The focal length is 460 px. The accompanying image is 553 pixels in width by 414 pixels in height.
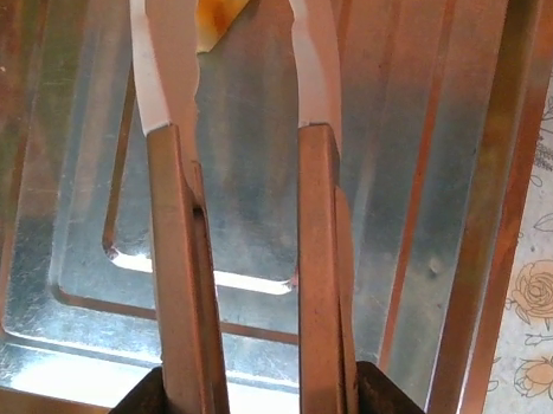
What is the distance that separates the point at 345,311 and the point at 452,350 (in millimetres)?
143

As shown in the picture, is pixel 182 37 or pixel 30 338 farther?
pixel 30 338

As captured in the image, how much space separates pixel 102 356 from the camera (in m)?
0.199

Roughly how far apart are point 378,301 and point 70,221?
0.461 feet

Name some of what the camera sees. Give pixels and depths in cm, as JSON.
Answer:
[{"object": "brown rectangular metal tray", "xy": [26, 240], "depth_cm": 19.8}]

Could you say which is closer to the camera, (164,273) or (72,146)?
(164,273)

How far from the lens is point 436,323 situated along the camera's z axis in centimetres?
20.5

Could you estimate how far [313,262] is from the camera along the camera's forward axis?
0.084 metres

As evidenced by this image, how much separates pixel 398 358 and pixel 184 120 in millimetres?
157

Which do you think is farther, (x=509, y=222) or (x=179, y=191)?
(x=509, y=222)

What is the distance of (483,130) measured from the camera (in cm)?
20.6

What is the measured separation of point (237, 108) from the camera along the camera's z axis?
20.3 centimetres

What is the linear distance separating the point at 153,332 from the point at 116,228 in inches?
1.93

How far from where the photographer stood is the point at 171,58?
0.324 feet

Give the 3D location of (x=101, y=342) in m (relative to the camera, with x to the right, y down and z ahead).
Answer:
(-0.078, 0.061, 0.199)

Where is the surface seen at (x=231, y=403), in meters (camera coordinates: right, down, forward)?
(-0.020, 0.088, 0.201)

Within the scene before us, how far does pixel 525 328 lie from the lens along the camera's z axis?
20.7 centimetres

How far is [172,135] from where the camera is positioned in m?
0.090
